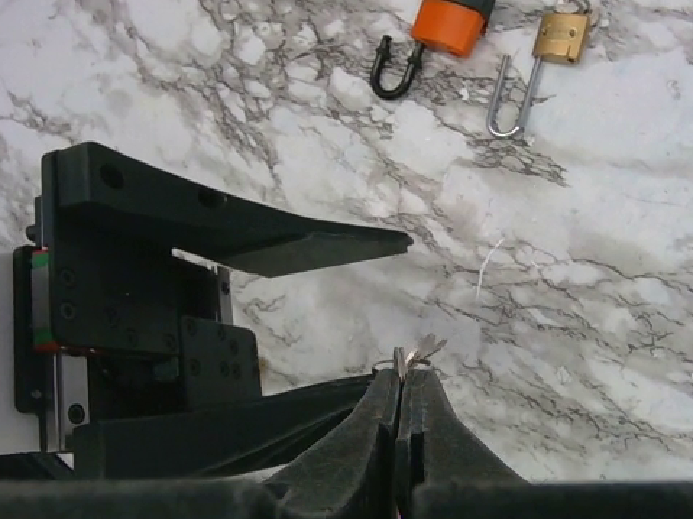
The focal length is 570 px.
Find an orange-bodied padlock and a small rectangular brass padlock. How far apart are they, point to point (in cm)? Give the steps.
Orange-bodied padlock: pixel (456, 6), depth ~ 35.5 cm
Small rectangular brass padlock: pixel (563, 31), depth ~ 34.3 cm
Offset across the image ~ 6.8 cm
Depth offset = 35.5 - 34.3 = 1.2 cm
Total distance = sqrt(offset across the image**2 + depth offset**2) = sqrt(6.8**2 + 1.2**2) = 6.9 cm
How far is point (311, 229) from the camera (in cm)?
21.0
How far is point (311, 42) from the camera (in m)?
0.408
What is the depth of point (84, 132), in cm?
46.7
